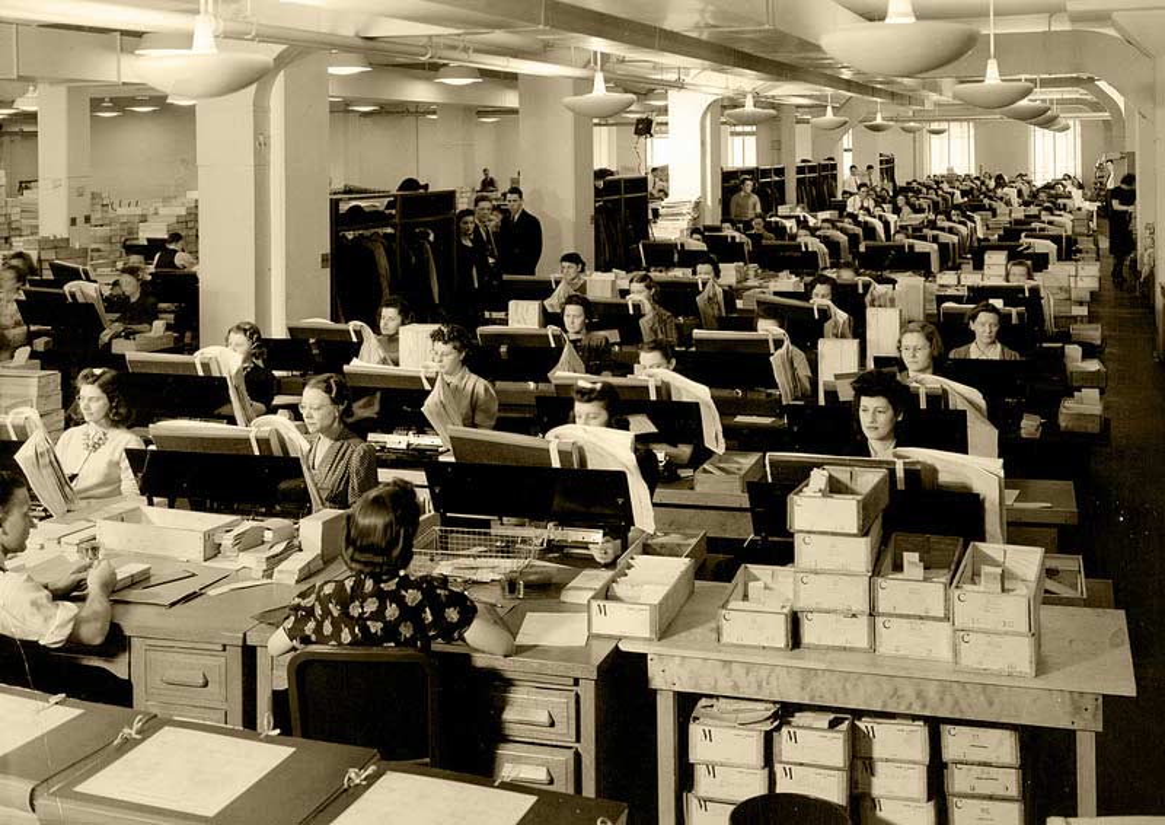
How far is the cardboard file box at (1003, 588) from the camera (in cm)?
371.7
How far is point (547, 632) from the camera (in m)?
3.98
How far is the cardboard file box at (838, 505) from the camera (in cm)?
372.5
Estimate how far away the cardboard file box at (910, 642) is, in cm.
368.4
